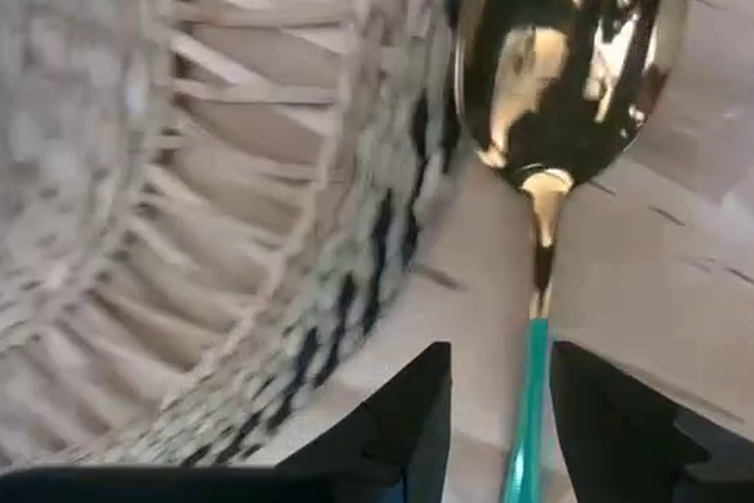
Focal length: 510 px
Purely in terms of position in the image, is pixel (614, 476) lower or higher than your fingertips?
lower
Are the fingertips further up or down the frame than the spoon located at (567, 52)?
down
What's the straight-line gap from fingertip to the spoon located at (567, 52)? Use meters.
0.064 m
